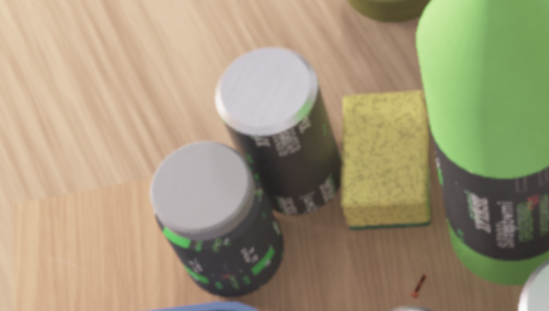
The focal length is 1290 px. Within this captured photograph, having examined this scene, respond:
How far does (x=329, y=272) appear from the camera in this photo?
88.4 centimetres

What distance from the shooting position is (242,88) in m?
0.823

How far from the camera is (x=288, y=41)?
3.226ft

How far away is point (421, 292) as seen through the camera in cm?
86.4

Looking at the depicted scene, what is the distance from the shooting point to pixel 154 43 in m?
1.006
